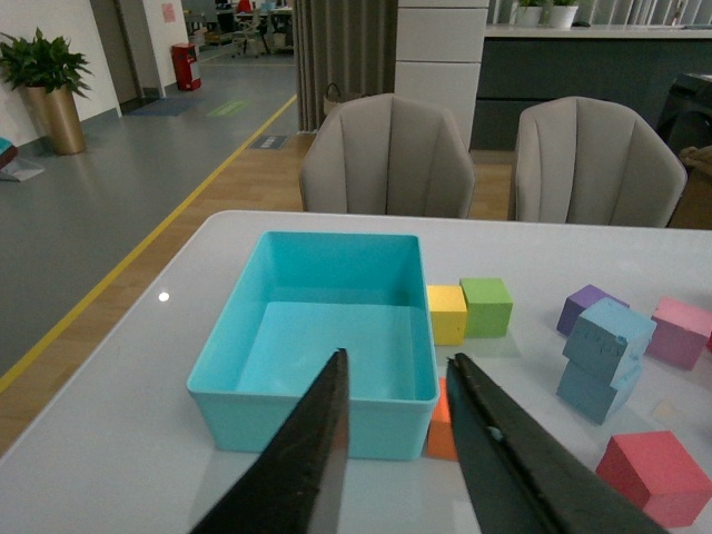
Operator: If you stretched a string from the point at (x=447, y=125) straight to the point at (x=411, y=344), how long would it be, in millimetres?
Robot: Close to 596mm.
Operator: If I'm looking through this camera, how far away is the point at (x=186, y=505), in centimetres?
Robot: Somewhere near 42.2cm.
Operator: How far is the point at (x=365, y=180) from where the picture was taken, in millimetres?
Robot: It's 1074mm away.
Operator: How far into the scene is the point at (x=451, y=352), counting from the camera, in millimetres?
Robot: Roughly 593mm.
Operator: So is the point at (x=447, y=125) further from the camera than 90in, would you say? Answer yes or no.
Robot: No
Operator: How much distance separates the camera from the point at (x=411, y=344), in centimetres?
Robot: I'd say 60.0cm.
